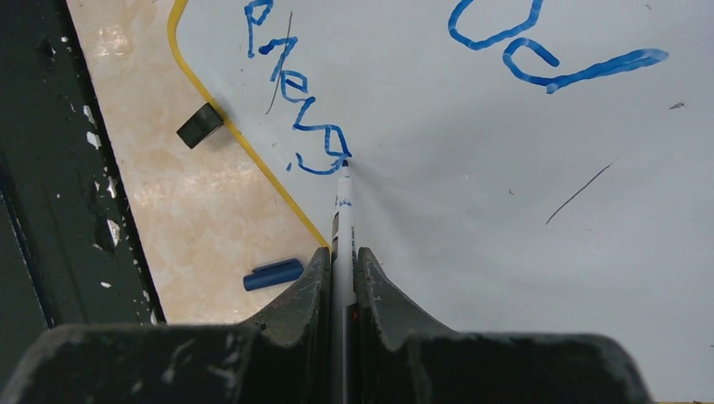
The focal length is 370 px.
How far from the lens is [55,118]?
228 millimetres

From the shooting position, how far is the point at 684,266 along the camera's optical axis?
134 mm

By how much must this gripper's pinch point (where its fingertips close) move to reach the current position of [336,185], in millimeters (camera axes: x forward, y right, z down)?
(50, -7, -31)

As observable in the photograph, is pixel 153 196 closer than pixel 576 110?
No

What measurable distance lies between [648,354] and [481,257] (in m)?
0.081

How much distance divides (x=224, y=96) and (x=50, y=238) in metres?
0.153

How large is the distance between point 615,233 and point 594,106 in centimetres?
5.2

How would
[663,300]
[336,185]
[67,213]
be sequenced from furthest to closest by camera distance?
[67,213], [336,185], [663,300]

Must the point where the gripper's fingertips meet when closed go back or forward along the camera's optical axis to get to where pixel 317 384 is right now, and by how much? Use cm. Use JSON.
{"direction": "back", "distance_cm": 9.7}

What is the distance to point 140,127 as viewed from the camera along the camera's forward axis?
237 mm

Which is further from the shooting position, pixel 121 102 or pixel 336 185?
pixel 121 102

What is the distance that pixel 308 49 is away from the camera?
164 millimetres

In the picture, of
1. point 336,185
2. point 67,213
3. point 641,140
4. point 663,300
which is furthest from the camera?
point 67,213

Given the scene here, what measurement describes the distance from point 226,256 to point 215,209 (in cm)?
3.3

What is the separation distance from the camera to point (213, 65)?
19.6 cm

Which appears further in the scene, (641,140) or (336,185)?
(336,185)

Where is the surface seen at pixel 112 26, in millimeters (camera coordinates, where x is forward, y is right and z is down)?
(230, -157, -114)

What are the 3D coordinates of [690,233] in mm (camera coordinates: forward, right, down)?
(127, 118, 10)

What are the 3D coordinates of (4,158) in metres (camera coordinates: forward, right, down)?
(0.226, -0.221, -0.029)

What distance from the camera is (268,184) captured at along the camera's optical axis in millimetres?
249

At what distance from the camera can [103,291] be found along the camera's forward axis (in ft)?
0.788

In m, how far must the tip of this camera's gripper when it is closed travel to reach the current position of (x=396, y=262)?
0.065

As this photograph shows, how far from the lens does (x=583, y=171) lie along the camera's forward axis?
13.3cm

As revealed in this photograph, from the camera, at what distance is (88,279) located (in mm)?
238

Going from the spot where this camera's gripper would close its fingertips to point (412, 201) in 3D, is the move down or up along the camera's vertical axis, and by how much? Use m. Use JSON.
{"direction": "up", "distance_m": 0.022}

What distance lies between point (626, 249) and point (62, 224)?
311 mm

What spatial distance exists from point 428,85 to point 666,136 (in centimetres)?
8.1
